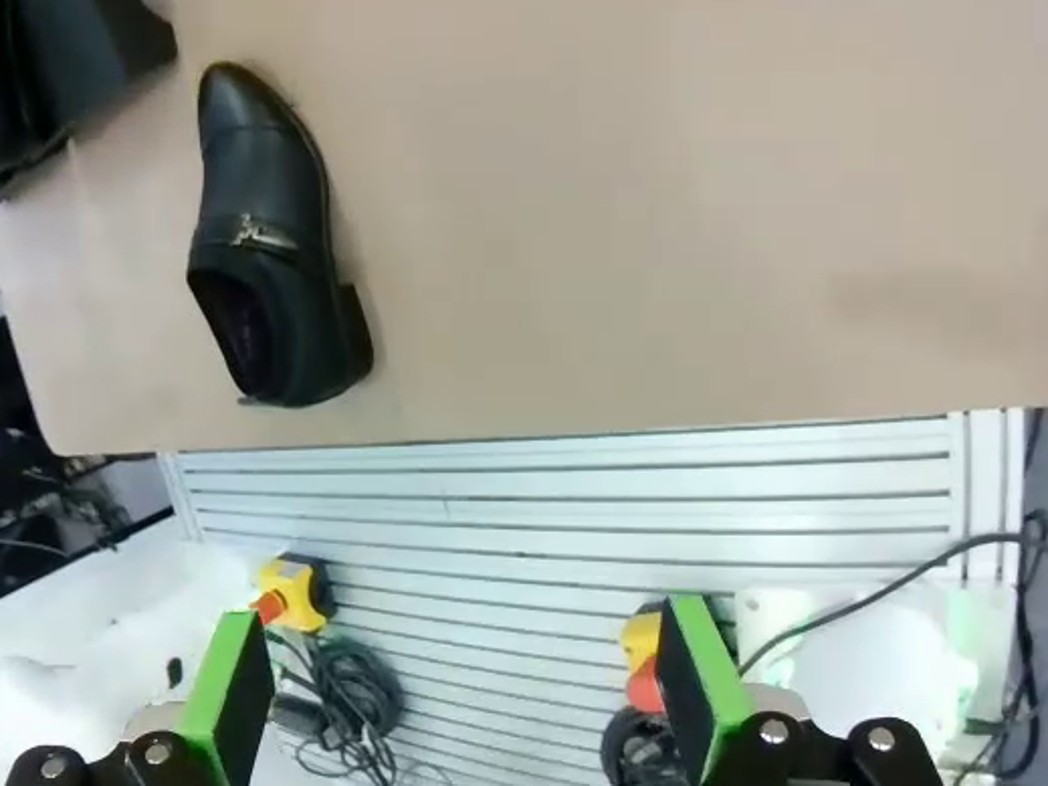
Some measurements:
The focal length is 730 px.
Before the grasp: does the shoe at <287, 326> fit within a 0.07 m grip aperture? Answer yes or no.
No.
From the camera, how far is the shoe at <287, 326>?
The depth is 0.480 m.
